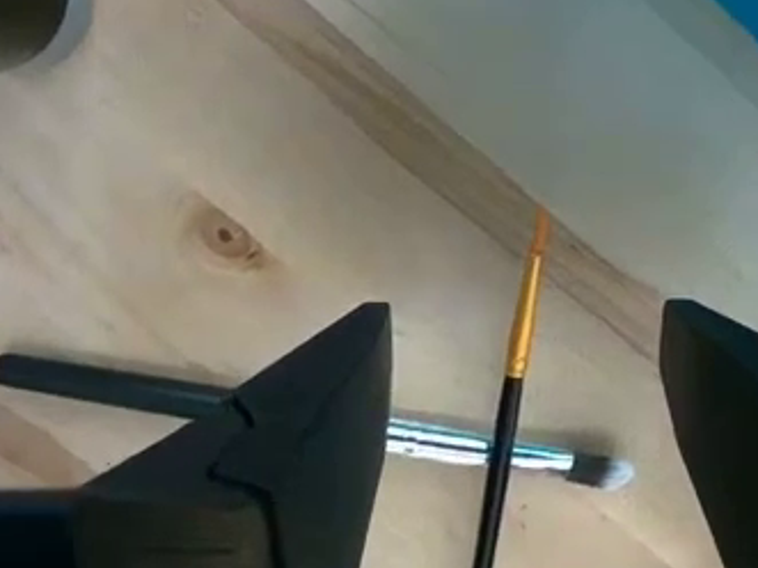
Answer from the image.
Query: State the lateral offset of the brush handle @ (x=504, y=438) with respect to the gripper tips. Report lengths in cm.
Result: left 0.3 centimetres
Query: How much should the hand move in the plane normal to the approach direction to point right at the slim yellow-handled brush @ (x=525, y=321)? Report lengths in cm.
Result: right 0.1 centimetres; down 2.2 centimetres
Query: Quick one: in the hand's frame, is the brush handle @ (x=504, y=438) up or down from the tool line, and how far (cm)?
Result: down 4.7 centimetres
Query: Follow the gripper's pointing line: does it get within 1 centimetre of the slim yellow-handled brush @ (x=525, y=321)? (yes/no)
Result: no
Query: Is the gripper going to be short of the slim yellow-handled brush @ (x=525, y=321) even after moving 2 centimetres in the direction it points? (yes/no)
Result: yes
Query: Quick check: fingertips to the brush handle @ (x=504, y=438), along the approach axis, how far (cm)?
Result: 4.0 centimetres
